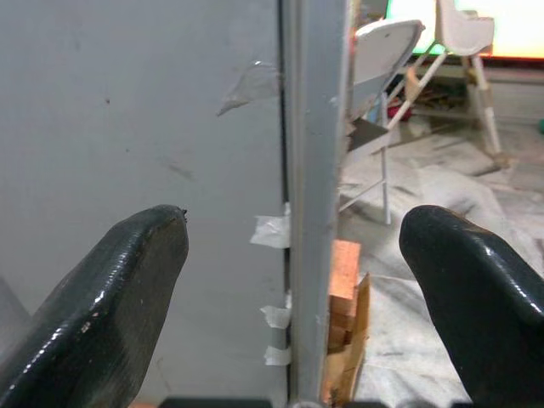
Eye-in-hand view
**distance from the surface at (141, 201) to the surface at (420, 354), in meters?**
It's about 0.881 m.

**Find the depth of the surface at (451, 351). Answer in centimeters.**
8.1 cm.

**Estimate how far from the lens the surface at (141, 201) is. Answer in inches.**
Roughly 13.0 in.

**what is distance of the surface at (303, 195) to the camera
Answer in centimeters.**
About 28.8 cm.

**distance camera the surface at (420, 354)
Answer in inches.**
Its depth is about 36.2 in.

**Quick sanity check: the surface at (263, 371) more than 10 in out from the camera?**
yes

